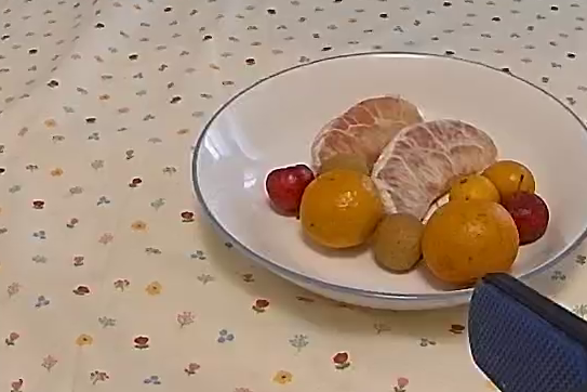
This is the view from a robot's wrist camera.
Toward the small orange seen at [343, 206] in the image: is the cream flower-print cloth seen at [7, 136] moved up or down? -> down
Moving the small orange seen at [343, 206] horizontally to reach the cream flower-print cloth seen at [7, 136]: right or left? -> left
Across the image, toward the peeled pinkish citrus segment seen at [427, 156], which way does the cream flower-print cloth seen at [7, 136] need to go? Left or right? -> right
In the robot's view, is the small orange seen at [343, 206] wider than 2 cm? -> yes
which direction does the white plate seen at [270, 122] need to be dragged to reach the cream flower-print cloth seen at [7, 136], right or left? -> left
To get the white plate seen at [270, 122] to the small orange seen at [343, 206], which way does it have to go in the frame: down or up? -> down
